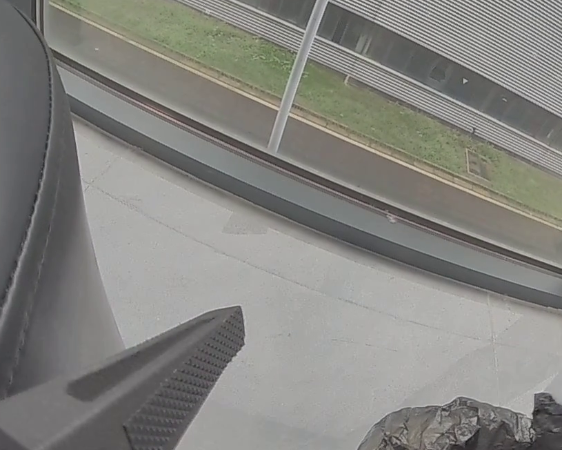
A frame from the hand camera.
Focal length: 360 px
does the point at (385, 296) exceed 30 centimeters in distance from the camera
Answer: yes
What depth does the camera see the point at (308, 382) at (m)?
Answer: Looks like 0.514 meters.
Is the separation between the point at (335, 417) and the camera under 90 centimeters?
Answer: yes
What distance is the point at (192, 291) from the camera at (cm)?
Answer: Estimated at 56.1 centimeters.
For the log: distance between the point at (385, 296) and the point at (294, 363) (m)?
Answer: Best guess: 0.198 meters.
